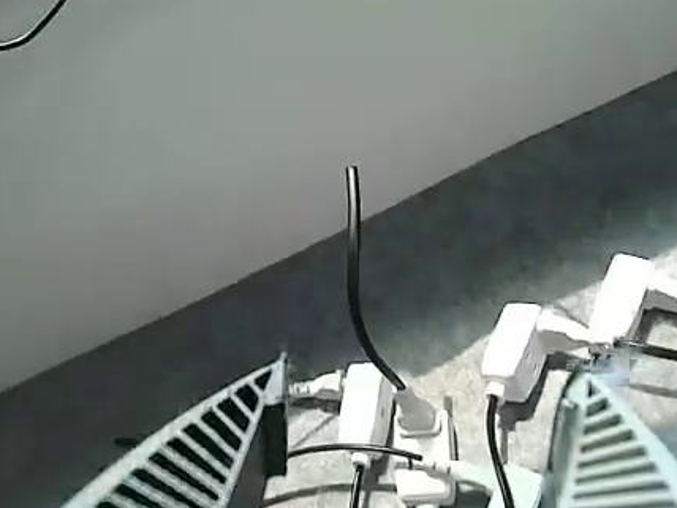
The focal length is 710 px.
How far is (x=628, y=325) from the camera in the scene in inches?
14.26

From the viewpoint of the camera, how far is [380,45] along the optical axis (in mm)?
393

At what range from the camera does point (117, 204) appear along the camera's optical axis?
16.28 inches

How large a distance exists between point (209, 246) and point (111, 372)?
0.115 metres

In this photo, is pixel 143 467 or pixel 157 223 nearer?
pixel 143 467

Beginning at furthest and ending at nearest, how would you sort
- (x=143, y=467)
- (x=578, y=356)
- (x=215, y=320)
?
(x=215, y=320), (x=578, y=356), (x=143, y=467)

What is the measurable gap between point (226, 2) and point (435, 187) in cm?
20.0

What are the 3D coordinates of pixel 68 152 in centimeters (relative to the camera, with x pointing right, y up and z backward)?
(-14.3, 5.3, -37.6)

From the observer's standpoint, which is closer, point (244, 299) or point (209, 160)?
point (209, 160)

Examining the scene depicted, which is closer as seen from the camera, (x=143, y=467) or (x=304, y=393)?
(x=143, y=467)

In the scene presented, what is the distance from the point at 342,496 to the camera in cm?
38.2

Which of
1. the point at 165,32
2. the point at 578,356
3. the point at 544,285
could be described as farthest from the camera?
the point at 544,285

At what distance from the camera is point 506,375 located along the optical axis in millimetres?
373

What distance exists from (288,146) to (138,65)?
0.104m

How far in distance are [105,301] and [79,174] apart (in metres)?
0.113

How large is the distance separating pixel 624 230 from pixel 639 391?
10.2 centimetres

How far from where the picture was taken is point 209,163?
0.413 meters

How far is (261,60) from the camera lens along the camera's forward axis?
374 mm

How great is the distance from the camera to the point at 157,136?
0.387 meters

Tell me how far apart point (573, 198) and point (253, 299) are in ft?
0.703

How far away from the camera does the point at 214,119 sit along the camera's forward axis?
0.391 metres

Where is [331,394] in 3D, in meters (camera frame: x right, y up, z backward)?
(-0.004, -0.081, -0.407)

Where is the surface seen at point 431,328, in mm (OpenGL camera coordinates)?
(55, -44, -425)
